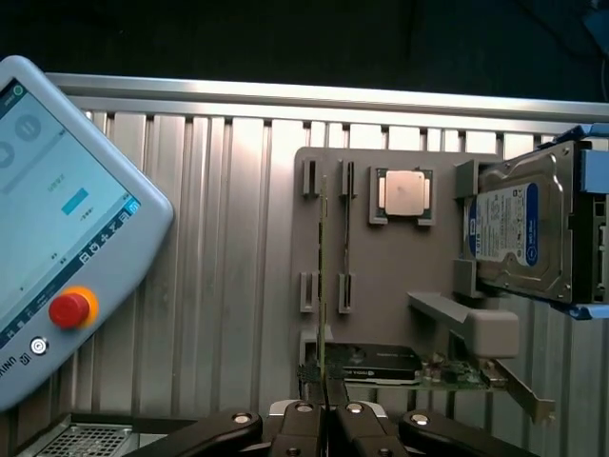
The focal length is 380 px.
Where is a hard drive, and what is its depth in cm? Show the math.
Pixel: (531, 228)
Endpoints: (533, 297), (536, 152)
Span in the image = √((536 − 533)² + (297 − 152)²) = 145 px
Actual span ≈ 10.2 cm
Depth = focal length × actual span ÷ span in the image = 380 × 10.2 ÷ 145 = 26.7 cm
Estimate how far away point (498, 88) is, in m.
1.258
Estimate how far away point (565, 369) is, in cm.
38.5
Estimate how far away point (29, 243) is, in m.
0.339
